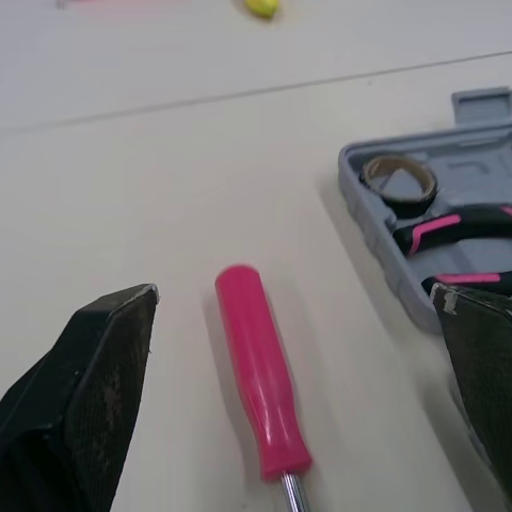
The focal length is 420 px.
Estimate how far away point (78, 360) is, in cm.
6.4
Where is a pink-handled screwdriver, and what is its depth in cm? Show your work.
Location: (259, 373)
Edge pixels: (240, 396), (292, 382)
Span in the image = sqrt((292 - 240)^2 + (396 - 382)^2) = 54 px
True span ≈ 2.0 cm
Distance = focal length * true span / span in the image = 420 * 2.0 / 54 = 15.6 cm
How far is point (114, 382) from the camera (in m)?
0.072
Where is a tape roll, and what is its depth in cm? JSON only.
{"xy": [398, 179], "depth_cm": 23.3}
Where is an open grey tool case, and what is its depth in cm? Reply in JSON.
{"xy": [372, 229], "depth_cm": 20.6}
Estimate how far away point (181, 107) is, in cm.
30.8
